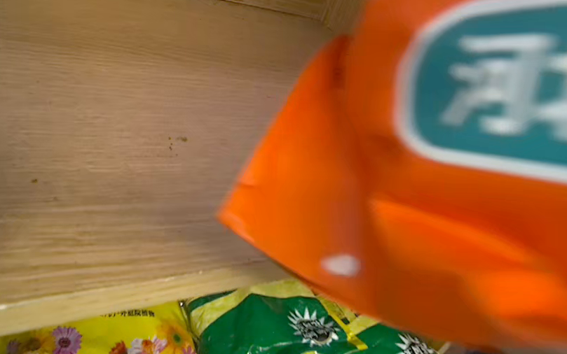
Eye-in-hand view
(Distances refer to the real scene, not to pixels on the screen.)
As the crow flies, the spot at (x=70, y=352) to the spot at (x=166, y=175) is 122 mm.
Of the spot at (x=40, y=171) and the spot at (x=166, y=175), the more distant from the viewpoint is the spot at (x=166, y=175).
Out of the spot at (x=92, y=289) and the spot at (x=132, y=39), closest to the camera is the spot at (x=92, y=289).
Depth-wise, of the spot at (x=70, y=352) and the spot at (x=10, y=159), the nearer is the spot at (x=10, y=159).
Measured point to point, the spot at (x=64, y=217) and the spot at (x=92, y=289) are 26 mm apart.
The spot at (x=10, y=159) and the spot at (x=132, y=39) are 122 mm apart.
The spot at (x=64, y=217) is at a depth of 134 mm.
